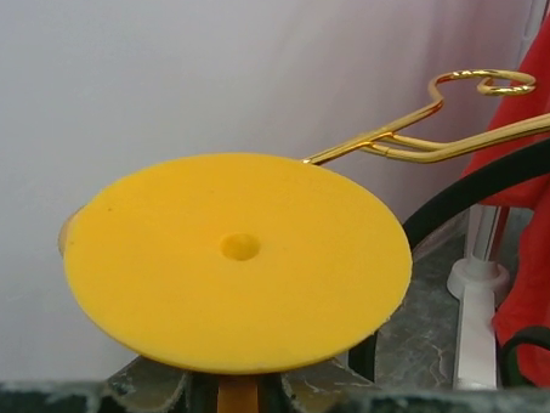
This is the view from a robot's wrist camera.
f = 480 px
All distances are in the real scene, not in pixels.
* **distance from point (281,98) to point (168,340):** 30.5 cm
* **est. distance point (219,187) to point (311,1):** 27.6 cm
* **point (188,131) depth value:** 32.4 cm
